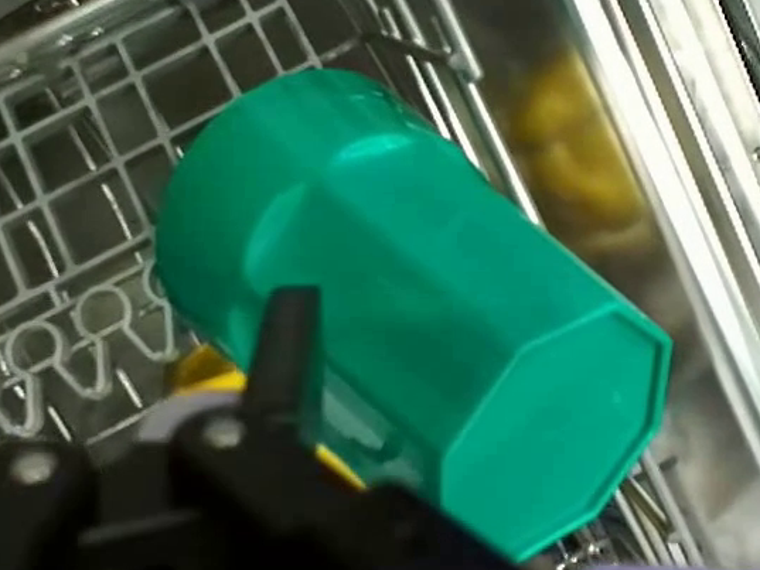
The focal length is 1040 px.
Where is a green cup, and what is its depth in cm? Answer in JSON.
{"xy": [496, 361], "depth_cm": 20.5}
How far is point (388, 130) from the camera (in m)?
0.254
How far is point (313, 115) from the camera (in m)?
0.258
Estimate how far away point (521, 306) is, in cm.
21.4
